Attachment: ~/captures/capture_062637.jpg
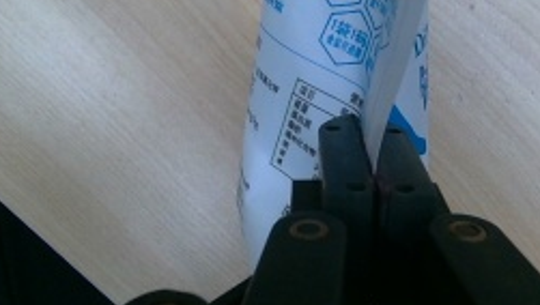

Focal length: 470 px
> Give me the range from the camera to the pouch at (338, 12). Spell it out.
twelve centimetres
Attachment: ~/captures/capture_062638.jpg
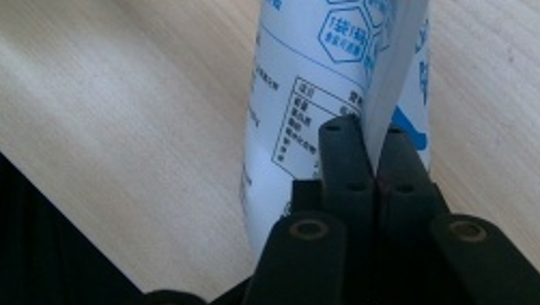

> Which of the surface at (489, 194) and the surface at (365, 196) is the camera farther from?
the surface at (489, 194)
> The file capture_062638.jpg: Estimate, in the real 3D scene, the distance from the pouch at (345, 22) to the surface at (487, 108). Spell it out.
thirteen centimetres
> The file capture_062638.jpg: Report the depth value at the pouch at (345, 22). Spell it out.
thirteen centimetres
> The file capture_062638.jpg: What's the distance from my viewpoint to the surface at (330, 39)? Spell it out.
thirteen centimetres
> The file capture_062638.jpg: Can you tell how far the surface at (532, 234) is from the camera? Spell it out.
twenty-three centimetres
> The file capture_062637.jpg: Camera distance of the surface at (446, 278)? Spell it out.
six centimetres
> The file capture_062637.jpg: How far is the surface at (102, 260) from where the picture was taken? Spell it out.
twenty-three centimetres
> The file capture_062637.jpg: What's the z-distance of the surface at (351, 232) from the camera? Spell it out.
eight centimetres
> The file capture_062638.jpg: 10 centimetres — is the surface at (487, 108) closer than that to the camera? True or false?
false
